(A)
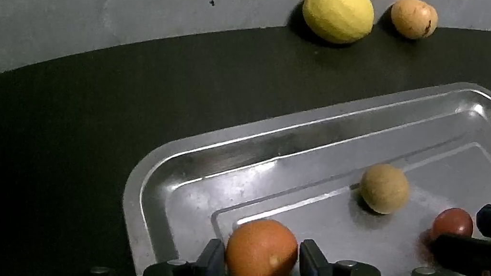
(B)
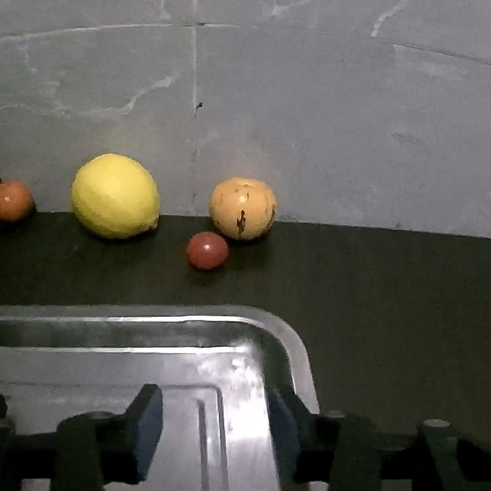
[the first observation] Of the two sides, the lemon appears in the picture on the right.
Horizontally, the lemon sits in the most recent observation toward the left.
